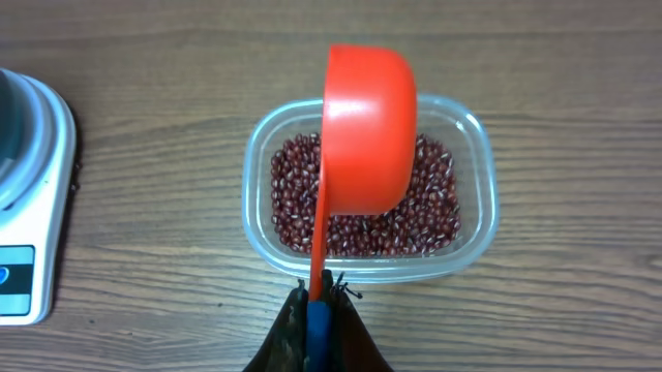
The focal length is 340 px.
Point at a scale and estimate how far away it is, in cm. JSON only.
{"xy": [37, 129], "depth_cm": 27.8}
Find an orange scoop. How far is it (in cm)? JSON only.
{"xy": [368, 115], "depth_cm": 9.9}
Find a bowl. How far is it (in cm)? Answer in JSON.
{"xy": [447, 122], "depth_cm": 22.9}
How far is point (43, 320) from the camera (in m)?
0.28
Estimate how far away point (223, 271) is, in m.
0.28
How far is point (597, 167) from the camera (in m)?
0.28
